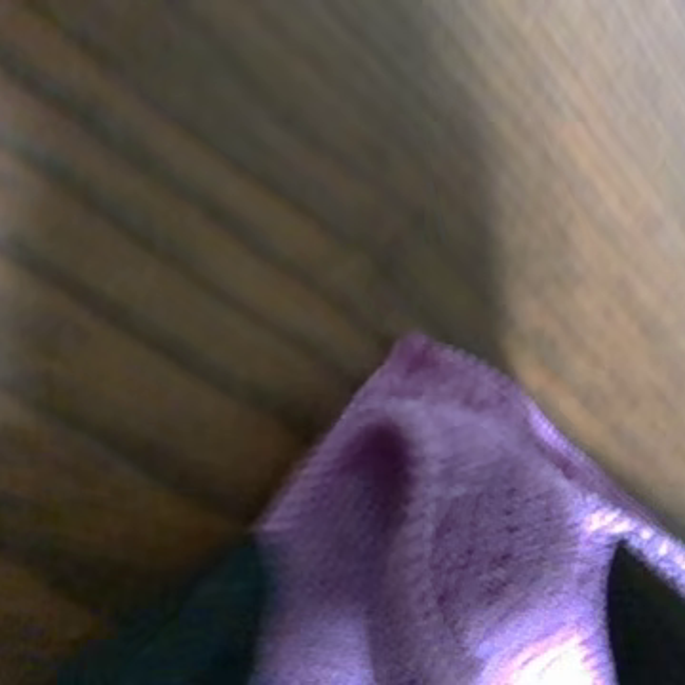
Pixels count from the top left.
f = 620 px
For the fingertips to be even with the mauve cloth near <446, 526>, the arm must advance 1.3cm.
